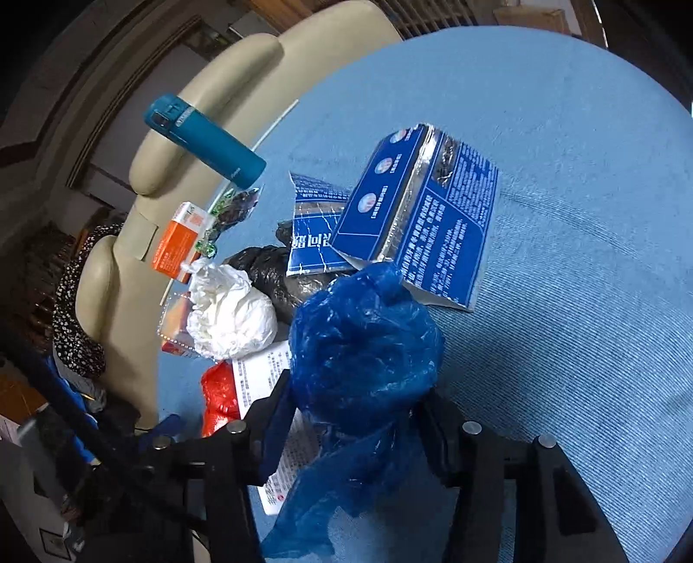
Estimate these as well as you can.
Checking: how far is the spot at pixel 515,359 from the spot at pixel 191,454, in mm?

They're about 132 mm apart.

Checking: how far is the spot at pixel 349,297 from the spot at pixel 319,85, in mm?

They're about 624 mm apart.

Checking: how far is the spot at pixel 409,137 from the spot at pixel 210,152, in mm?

They're about 352 mm apart.

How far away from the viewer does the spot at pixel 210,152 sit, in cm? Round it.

Its depth is about 32 cm.

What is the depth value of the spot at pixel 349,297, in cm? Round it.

About 9 cm.

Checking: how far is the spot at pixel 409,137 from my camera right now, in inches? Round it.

Close to 5 in.

